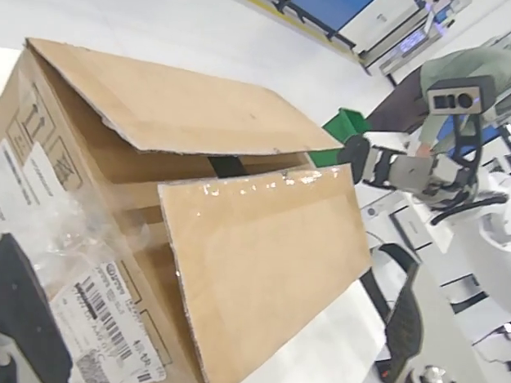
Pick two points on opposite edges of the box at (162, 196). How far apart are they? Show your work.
True span ~ 22.8 cm
Opposite edges: (95, 51), (246, 376)
Span in the image = sqrt((246 - 95)**2 + (376 - 51)**2) = 358 px
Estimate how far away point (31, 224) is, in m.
0.258
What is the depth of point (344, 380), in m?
0.600
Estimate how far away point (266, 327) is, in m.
0.248
